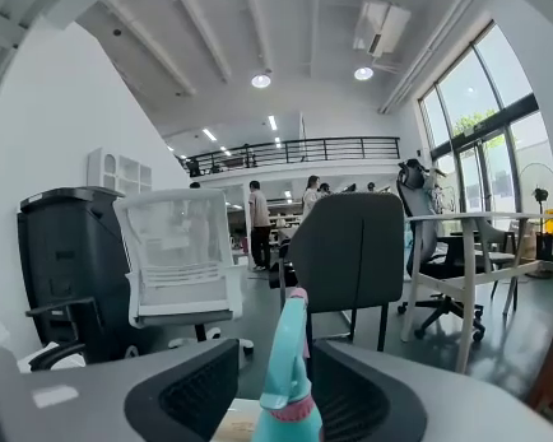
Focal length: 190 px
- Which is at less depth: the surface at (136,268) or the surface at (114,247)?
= surface at (136,268)
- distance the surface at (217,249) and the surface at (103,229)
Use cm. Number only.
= 66.7
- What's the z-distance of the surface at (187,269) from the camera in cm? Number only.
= 71.4
